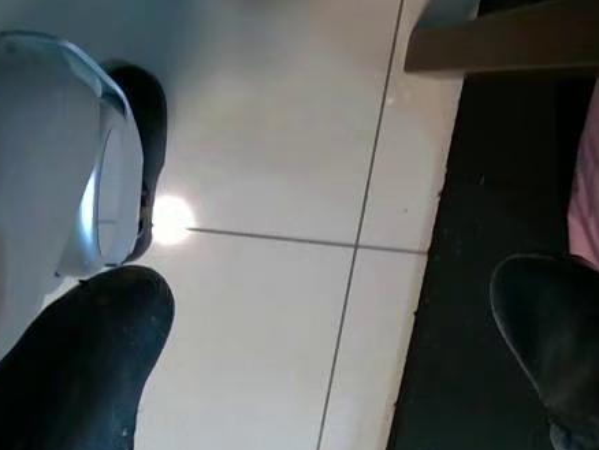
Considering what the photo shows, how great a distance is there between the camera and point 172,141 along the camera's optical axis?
1.787 ft

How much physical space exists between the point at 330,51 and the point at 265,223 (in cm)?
18.9

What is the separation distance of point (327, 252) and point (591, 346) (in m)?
0.547

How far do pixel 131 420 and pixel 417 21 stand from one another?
55.1cm

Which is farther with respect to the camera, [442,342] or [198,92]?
[442,342]

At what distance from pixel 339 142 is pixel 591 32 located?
29.4cm

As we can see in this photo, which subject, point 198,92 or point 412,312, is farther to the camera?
point 412,312

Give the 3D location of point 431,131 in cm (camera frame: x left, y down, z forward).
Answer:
(-13.9, -9.9, 58.8)

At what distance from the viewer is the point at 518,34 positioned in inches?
14.82

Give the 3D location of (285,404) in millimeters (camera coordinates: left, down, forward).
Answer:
(18, 213, 655)

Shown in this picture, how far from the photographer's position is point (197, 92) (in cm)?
53.8

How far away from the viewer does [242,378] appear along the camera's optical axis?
64.1 centimetres

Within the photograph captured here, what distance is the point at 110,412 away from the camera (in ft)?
0.233

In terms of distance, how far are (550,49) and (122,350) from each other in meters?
0.347

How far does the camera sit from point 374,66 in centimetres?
56.4

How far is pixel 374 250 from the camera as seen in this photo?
0.628 meters

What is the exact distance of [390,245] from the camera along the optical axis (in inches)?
24.45

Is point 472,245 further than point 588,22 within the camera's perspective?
Yes

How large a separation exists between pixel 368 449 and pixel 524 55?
0.507m

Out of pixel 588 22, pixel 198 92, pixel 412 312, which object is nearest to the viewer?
pixel 588 22

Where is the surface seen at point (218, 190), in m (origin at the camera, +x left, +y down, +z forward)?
(0.086, -0.036, 0.575)

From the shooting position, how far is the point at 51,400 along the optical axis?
6.1 centimetres

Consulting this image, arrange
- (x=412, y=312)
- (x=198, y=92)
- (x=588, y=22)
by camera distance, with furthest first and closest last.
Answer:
(x=412, y=312) → (x=198, y=92) → (x=588, y=22)
